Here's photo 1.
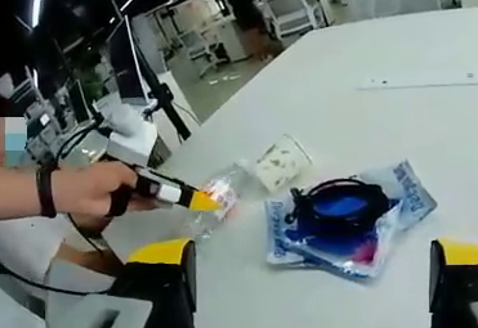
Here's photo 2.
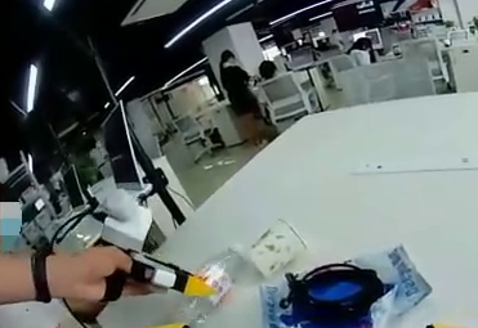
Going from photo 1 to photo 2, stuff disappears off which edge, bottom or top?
bottom
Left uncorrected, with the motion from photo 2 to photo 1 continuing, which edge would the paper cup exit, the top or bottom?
top
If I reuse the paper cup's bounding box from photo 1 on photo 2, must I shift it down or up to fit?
down
